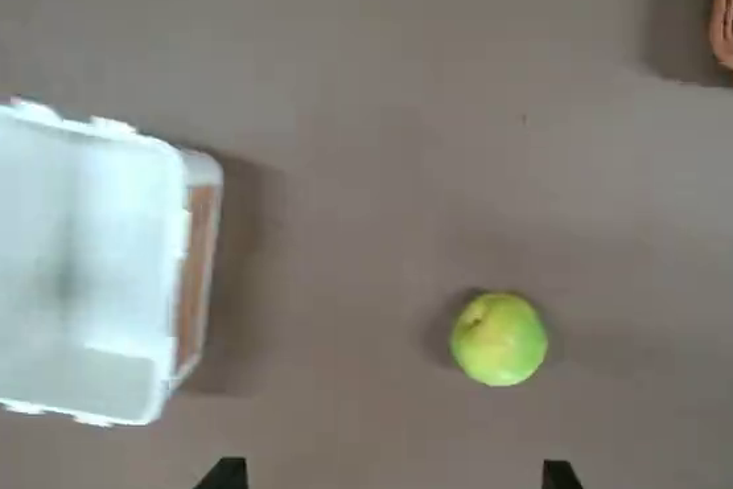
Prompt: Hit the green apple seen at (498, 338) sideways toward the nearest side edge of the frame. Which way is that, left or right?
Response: Right

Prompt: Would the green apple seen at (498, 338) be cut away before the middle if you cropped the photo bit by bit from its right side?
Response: Yes

